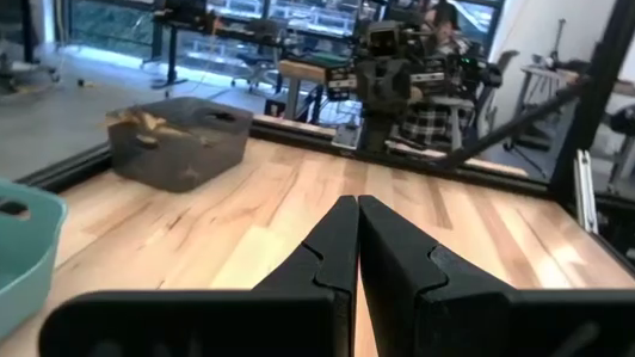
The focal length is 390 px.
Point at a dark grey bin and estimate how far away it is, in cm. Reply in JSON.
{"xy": [170, 155], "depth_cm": 48.8}
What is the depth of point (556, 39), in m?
3.822
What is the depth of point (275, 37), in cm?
390.8
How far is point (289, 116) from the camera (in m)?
2.152
